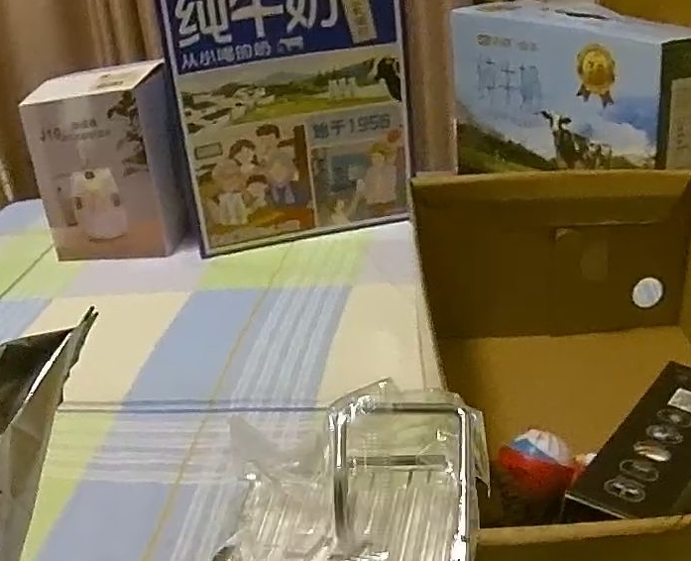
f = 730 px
Between the spot at pixel (x=151, y=442) and the spot at pixel (x=418, y=507), the one more in the foreground is the spot at pixel (x=418, y=507).
Between the spot at pixel (x=638, y=419) and the spot at pixel (x=320, y=246), the one more in the foreground is the spot at pixel (x=638, y=419).
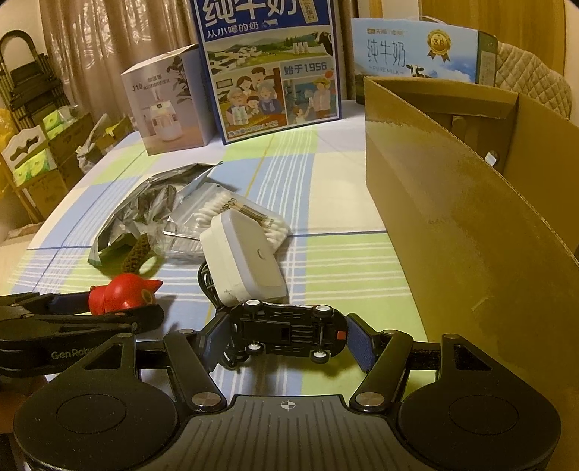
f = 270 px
Between the spot at pixel (x=456, y=273) and the spot at pixel (x=330, y=244), the one more in the foreground is the spot at pixel (x=456, y=273).
Between the spot at pixel (x=157, y=203) and the spot at pixel (x=412, y=249), the one more in the foreground is the spot at pixel (x=412, y=249).
